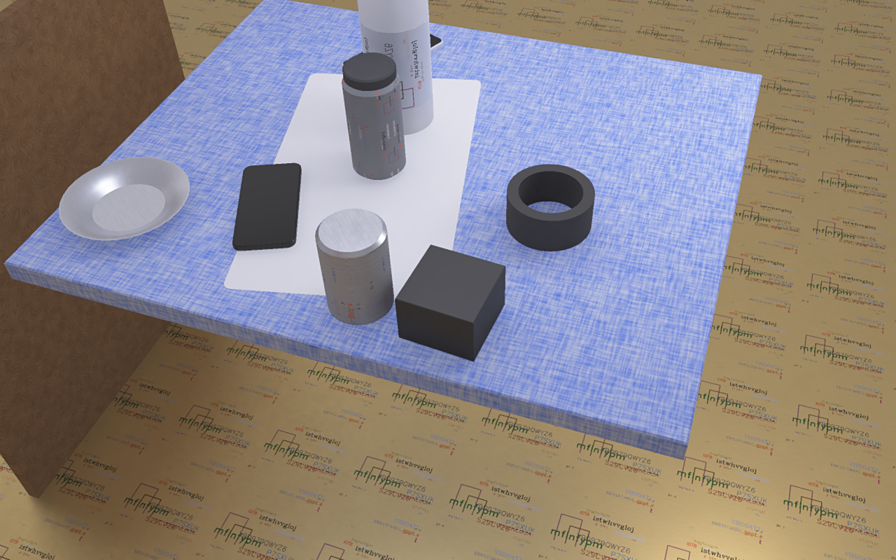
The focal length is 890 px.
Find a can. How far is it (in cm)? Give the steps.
Position in the image: (355, 266)
Edge pixels: (347, 208), (362, 324)
Span in the image = sqrt((362 - 347)^2 + (324 - 208)^2) = 117 px
Real span: about 12.5 cm
Depth = focal length * real span / span in the image = 890 * 12.5 / 117 = 95.1 cm
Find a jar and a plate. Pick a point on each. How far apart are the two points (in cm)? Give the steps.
Jar: pixel (374, 115), depth: about 106.3 cm
Plate: pixel (124, 198), depth: about 112.5 cm
Difference in the image plane: about 33.4 cm
Depth difference = 112.5 - 106.3 = 6.2 cm
Total distance = sqrt(difference in the image plane^2 + depth difference^2) = sqrt(33.4^2 + 6.2^2) = 34.0 cm
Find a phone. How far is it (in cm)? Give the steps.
Position in the image: (268, 207)
Edge pixels: (238, 204), (298, 209)
Span in the image = sqrt((298 - 238)^2 + (209 - 204)^2) = 60 px
Real span: about 7.6 cm
Depth = focal length * real span / span in the image = 890 * 7.6 / 60 = 112.7 cm
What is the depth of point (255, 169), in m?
1.150
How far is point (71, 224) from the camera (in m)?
1.072
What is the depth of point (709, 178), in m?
1.123
